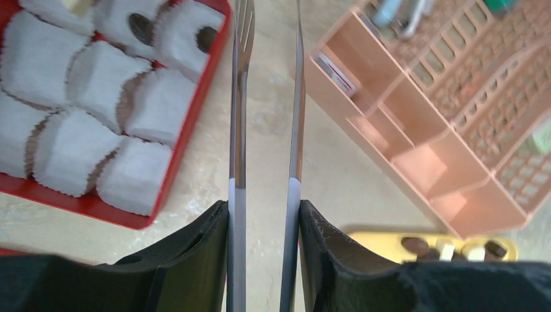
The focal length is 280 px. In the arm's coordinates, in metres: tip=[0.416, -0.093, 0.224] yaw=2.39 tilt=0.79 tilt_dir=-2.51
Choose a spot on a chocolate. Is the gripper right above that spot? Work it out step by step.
Chocolate: at (414, 244)
Going straight down, the gripper lands at: (242, 169)
Offset right in the image ≈ 0.238 m
Offset up in the image ≈ -0.107 m
Image right, in the arm's axes = (cos(yaw), sin(yaw)) = (cos(2.39), sin(2.39)) = (-0.731, 0.683)
Image up, in the arm's axes = (-sin(yaw), cos(yaw)) = (-0.683, -0.731)
Move = offset right · image right + offset up · image up = 0.238 · (-0.731, 0.683) + (-0.107) · (-0.683, -0.731) = (-0.101, 0.241) m
Goal = tip + move = (0.416, -0.093) + (-0.101, 0.241) = (0.315, 0.148) m
Length of the move = √((-0.101)² + 0.241²) = 0.261 m
Lined up (within 0.02 m)? 0.261 ≥ 0.02, so no
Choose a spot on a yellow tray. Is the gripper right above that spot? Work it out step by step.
Yellow tray: at (381, 242)
Going straight down, the gripper lands at: (242, 169)
Offset right in the image ≈ 0.197 m
Offset up in the image ≈ -0.107 m
Image right, in the arm's axes = (cos(yaw), sin(yaw)) = (cos(2.39), sin(2.39)) = (-0.731, 0.683)
Image up, in the arm's axes = (-sin(yaw), cos(yaw)) = (-0.683, -0.731)
Move = offset right · image right + offset up · image up = 0.197 · (-0.731, 0.683) + (-0.107) · (-0.683, -0.731) = (-0.071, 0.213) m
Goal = tip + move = (0.416, -0.093) + (-0.071, 0.213) = (0.345, 0.120) m
Length of the move = √((-0.071)² + 0.213²) = 0.225 m
Lined up (within 0.02 m)? 0.225 ≥ 0.02, so no
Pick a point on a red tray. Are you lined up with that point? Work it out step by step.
Red tray: at (88, 206)
Going straight down, the gripper lands at: (242, 169)
Offset right in the image ≈ -0.161 m
Offset up in the image ≈ -0.034 m
Image right, in the arm's axes = (cos(yaw), sin(yaw)) = (cos(2.39), sin(2.39)) = (-0.731, 0.683)
Image up, in the arm's axes = (-sin(yaw), cos(yaw)) = (-0.683, -0.731)
Move = offset right · image right + offset up · image up = -0.161 · (-0.731, 0.683) + (-0.034) · (-0.683, -0.731) = (0.141, -0.085) m
Goal = tip + move = (0.416, -0.093) + (0.141, -0.085) = (0.557, -0.178) m
Length of the move = √(0.141² + (-0.085)²) = 0.165 m
Lined up (within 0.02 m)? 0.165 ≥ 0.02, so no
